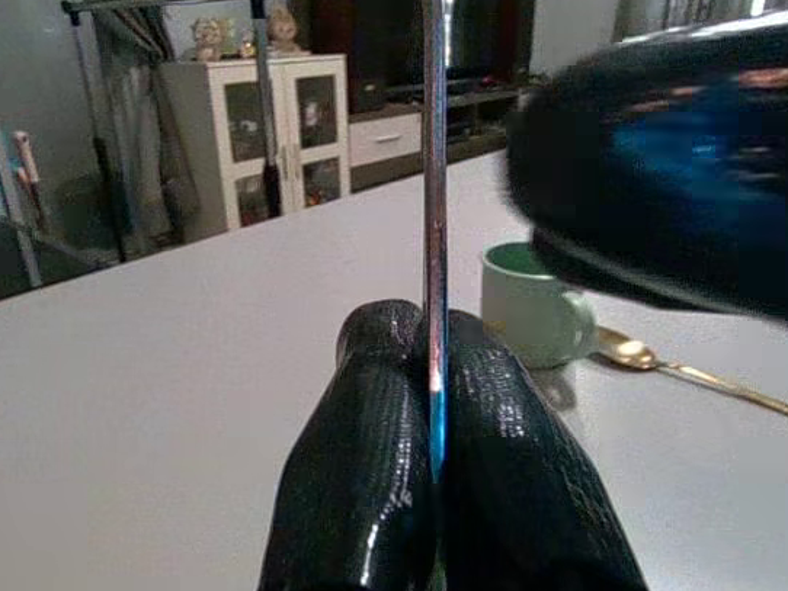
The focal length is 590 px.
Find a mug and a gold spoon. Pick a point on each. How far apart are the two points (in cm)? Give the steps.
Mug: pixel (545, 321), depth ≈ 43.4 cm
Gold spoon: pixel (625, 353), depth ≈ 45.4 cm
Gap in the image plane ≈ 7.4 cm
Depth gap = 45.4 - 43.4 = 2.0 cm
Total distance = sqrt(gap in the image plane^2 + depth gap^2) = sqrt(7.4^2 + 2.0^2) = 7.7 cm
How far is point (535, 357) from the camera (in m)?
0.449
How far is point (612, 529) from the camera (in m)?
0.062
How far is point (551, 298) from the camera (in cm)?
42.5
